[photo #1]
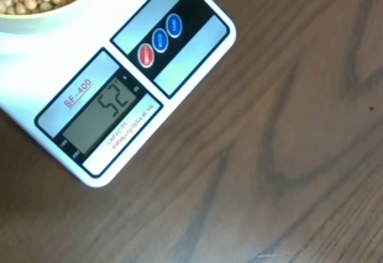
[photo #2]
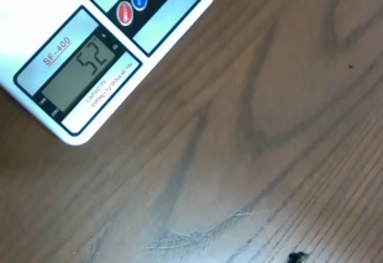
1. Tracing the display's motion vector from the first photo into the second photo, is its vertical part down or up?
up
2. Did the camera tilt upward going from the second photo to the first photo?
yes
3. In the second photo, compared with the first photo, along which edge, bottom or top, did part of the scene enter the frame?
bottom
